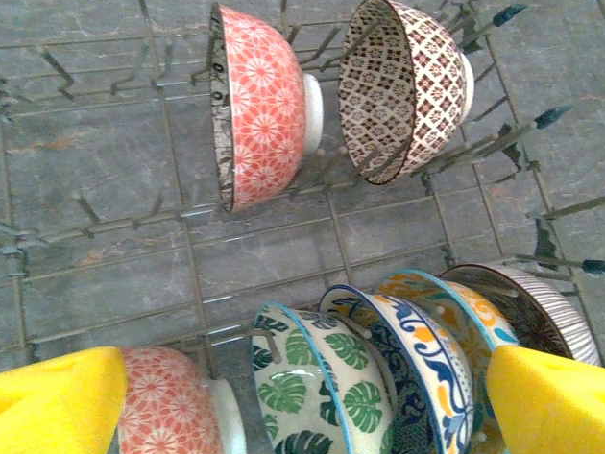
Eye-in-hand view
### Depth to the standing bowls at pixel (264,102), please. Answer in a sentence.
The standing bowls at pixel (264,102) appears at a camera distance of 6.9 inches.

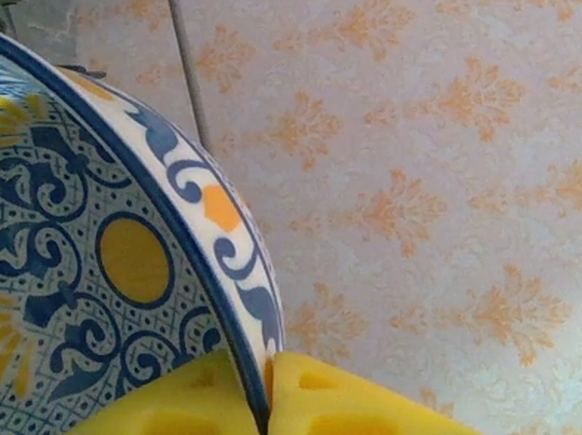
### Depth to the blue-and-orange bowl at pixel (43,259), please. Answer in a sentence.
The blue-and-orange bowl at pixel (43,259) appears at a camera distance of 5.9 inches.

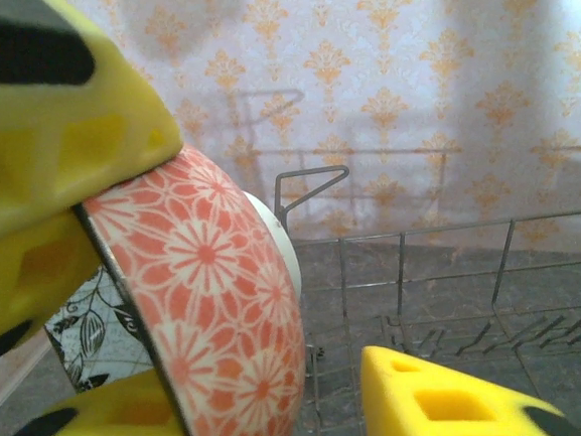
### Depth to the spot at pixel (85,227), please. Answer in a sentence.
The spot at pixel (85,227) appears at a camera distance of 2.2 inches.

